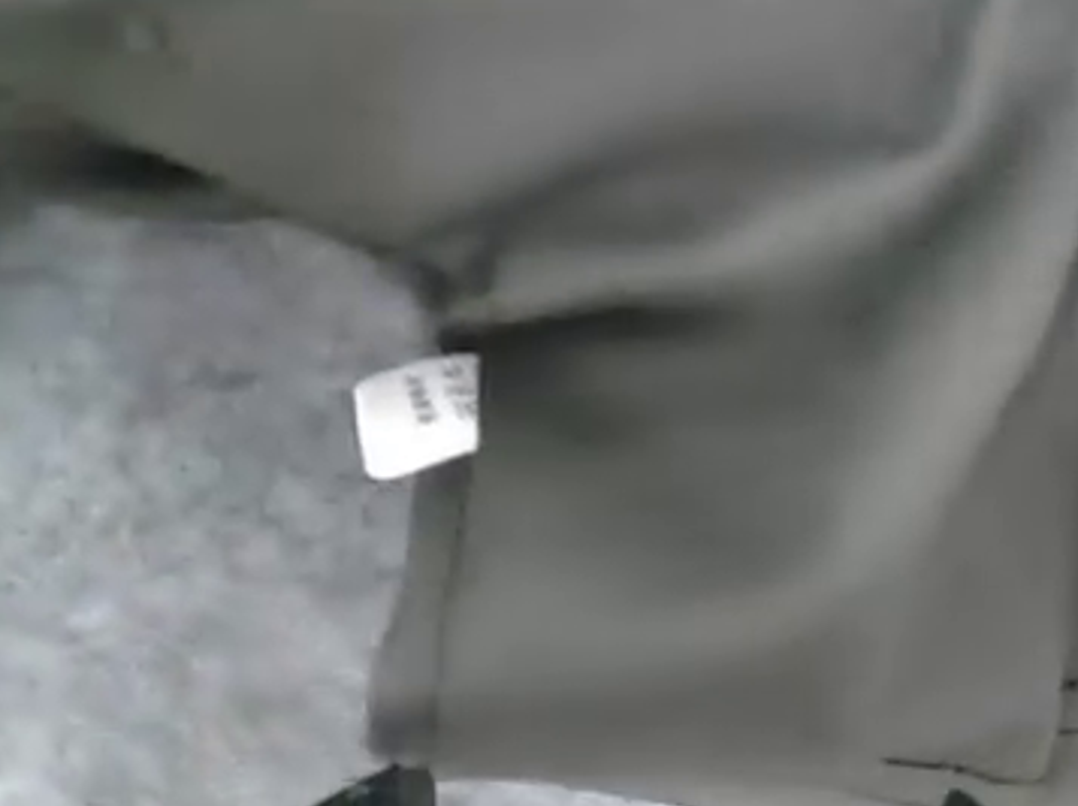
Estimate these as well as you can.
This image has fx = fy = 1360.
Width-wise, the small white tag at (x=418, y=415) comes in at 1.3cm.
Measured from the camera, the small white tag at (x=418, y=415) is 14.9cm away.
